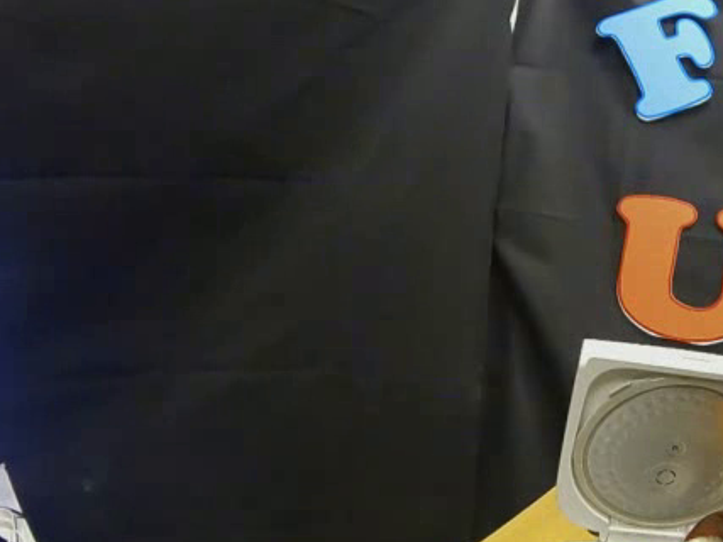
(1) Is the surface at (522, 454) farther from the camera than the surface at (268, 285), or is it the other way around?
Solution: the surface at (522, 454)
(2) Tell me the distance from the camera to the surface at (459, 188). Measure in cm.
Solution: 101.4 cm
(3) Is the surface at (220, 146) more than 30 cm from where the picture was taken?
Solution: yes
